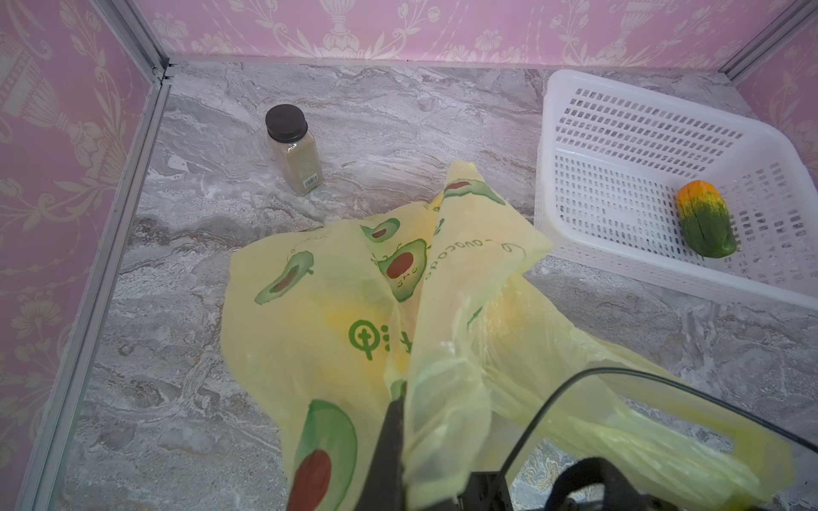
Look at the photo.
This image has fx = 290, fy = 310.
Measure the width of the small bottle from the image. Measure in cm. Answer in a sentence.
I'd say 4.9 cm.
which one closer to camera, the white perforated basket or the small bottle? Tell me briefly.
the small bottle
